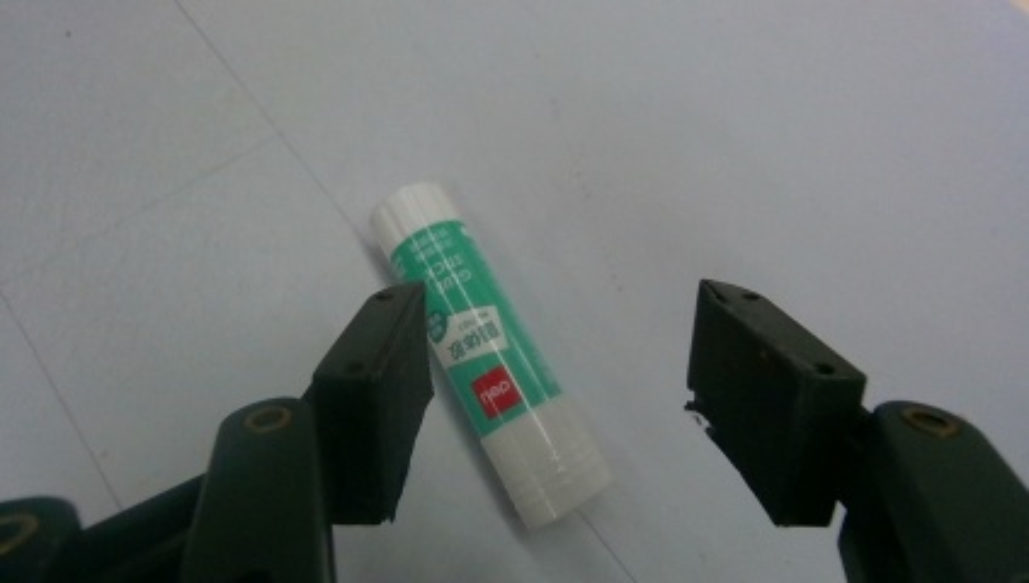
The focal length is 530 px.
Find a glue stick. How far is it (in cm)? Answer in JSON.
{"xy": [486, 365], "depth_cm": 13.7}
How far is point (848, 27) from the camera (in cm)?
22.7
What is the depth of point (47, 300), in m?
0.154
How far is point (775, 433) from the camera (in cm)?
7.5
